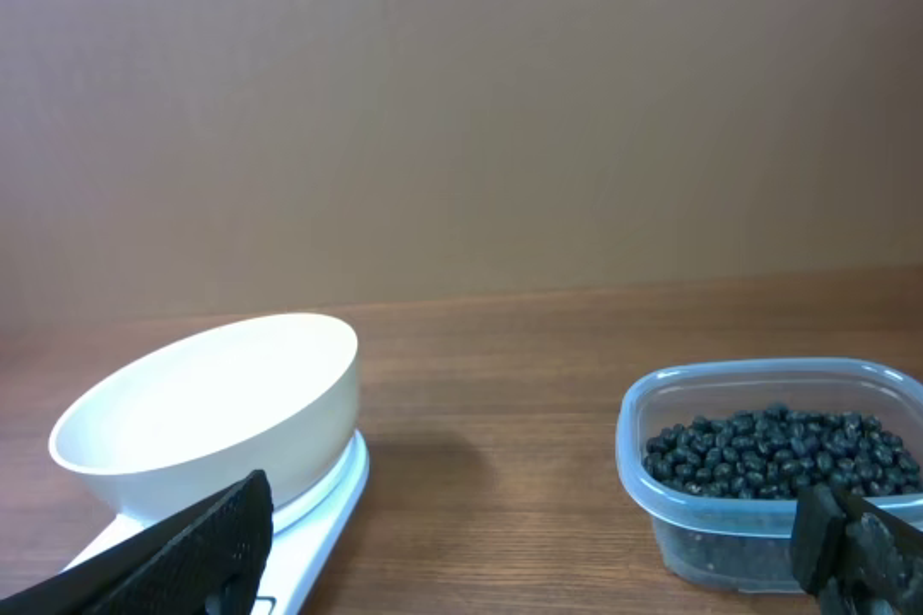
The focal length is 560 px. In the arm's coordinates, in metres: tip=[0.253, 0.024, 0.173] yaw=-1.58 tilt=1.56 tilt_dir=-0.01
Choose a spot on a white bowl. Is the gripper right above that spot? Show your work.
White bowl: pixel (233, 404)
Where the gripper would land: below the image
Offset right in the image ≈ -0.242 m
Offset up in the image ≈ 0.258 m
Image right, in the arm's axes = (cos(yaw), sin(yaw)) = (cos(-1.58), sin(-1.58)) = (-0.009, -1.000)
Image up, in the arm's axes = (-sin(yaw), cos(yaw)) = (1.000, -0.009)
Move = offset right × image right + offset up × image up = -0.242 × (-0.009, -1.000) + 0.258 × (1.000, -0.009) = (0.260, 0.240) m
New position = tip + move = (0.253, 0.024) + (0.260, 0.240) = (0.513, 0.264) m
Distance to move = √(0.260² + 0.240²) = 0.354 m
Lined up (within 0.02 m)? 0.354 ≥ 0.02, so no
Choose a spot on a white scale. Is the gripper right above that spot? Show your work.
White scale: pixel (310, 518)
Where the gripper would land: below the image
Offset right in the image ≈ -0.159 m
Offset up in the image ≈ 0.169 m
Image right, in the arm's axes = (cos(yaw), sin(yaw)) = (cos(-1.58), sin(-1.58)) = (-0.009, -1.000)
Image up, in the arm's axes = (-sin(yaw), cos(yaw)) = (1.000, -0.009)
Move = offset right × image right + offset up × image up = -0.159 × (-0.009, -1.000) + 0.169 × (1.000, -0.009) = (0.170, 0.157) m
New position = tip + move = (0.253, 0.024) + (0.170, 0.157) = (0.423, 0.181) m
Distance to move = √(0.170² + 0.157²) = 0.231 m
Lined up (within 0.02 m)? 0.231 ≥ 0.02, so no
